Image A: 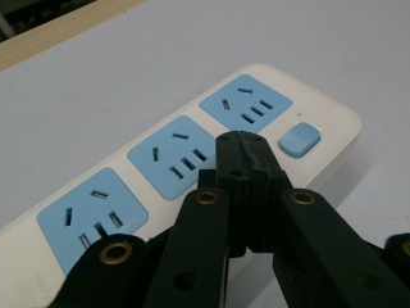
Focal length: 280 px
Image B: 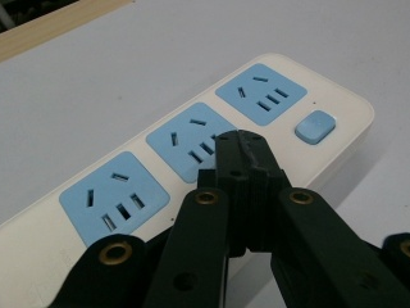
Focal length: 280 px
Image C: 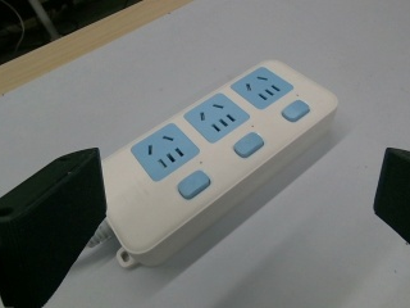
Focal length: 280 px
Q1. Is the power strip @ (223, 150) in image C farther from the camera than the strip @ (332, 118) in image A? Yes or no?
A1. Yes

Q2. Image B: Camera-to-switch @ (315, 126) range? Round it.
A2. 12 centimetres

